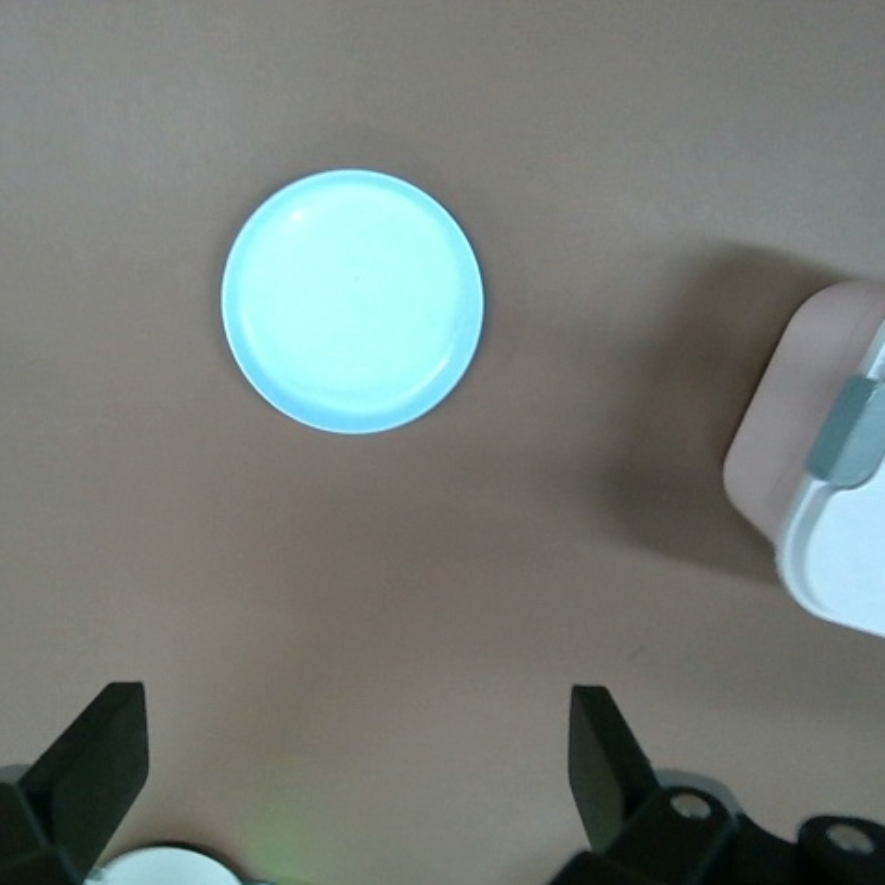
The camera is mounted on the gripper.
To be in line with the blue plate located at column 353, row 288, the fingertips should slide 2.6 centimeters left.
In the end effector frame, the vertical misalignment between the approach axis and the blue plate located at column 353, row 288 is 14.9 centimeters up.
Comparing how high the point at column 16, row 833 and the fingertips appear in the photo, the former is lower.
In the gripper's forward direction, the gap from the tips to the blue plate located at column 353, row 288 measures 37.0 centimeters.
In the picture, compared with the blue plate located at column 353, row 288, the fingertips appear lower.
